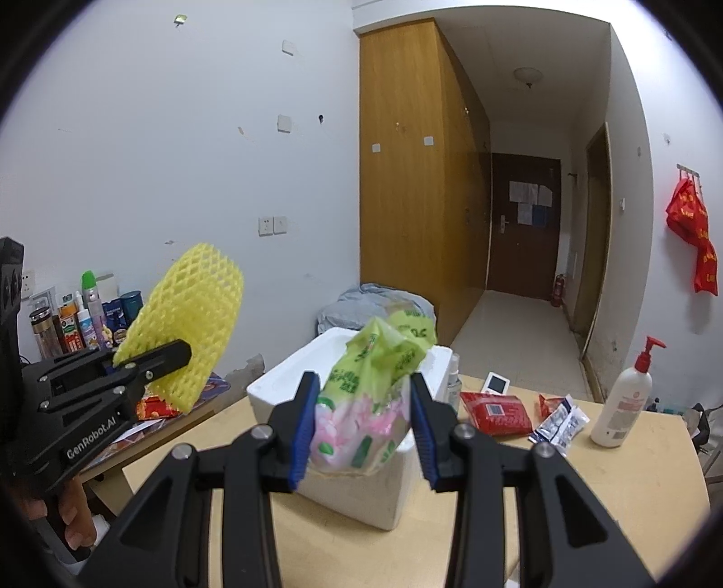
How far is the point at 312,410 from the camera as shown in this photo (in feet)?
0.312

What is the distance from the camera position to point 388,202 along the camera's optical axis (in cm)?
168.8

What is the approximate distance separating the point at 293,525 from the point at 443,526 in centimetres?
17.7

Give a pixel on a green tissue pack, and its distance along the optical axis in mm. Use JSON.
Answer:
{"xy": [370, 398], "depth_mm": 99}

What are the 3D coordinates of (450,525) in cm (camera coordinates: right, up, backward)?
(10.4, -25.6, -23.9)

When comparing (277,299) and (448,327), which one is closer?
(277,299)

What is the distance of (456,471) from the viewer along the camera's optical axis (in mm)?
62

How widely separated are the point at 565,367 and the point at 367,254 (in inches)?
73.11

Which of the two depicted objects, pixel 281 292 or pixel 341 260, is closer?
pixel 281 292

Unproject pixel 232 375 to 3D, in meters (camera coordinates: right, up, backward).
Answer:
(-0.605, -0.313, -1.172)

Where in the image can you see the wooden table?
(632, 493)

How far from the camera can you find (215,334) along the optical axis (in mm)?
173

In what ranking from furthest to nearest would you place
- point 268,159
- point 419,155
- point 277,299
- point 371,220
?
point 371,220 → point 419,155 → point 277,299 → point 268,159

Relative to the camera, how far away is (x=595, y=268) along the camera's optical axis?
2040 millimetres

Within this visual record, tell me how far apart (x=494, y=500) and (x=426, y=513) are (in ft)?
0.992

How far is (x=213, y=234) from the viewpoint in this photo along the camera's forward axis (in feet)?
3.205

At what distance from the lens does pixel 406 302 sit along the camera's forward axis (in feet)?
5.417

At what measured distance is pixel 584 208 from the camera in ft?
7.049

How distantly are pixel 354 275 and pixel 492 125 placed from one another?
130.85 inches
